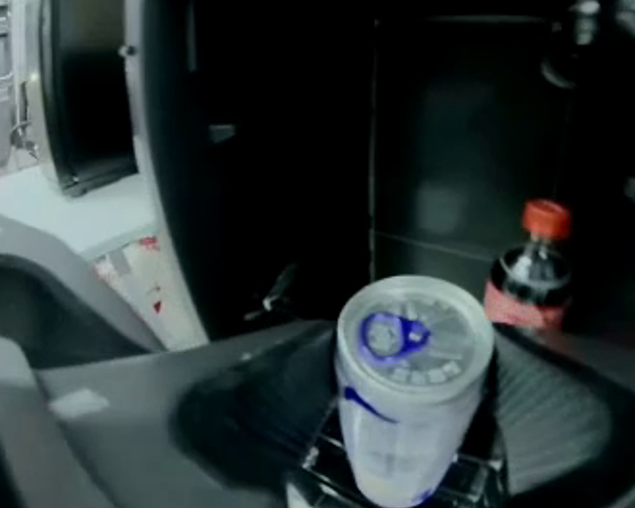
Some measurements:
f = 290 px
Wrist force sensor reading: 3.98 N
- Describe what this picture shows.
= A pale can with a blue pull tab stands in front of the camera between dark gripper parts, with a bottle of dark liquid behind it against a dark background.
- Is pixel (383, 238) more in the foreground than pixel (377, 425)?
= no
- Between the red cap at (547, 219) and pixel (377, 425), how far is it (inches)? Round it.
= 6
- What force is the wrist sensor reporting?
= 3.98 N
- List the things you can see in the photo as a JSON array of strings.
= ["can", "bottle of dark liquid", "gripper", "dark panels", "white surface"]
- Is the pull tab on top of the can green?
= No, the pull tab is blue.
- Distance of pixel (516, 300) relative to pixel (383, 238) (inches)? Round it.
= 13
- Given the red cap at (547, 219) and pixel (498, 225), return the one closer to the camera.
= red cap at (547, 219)
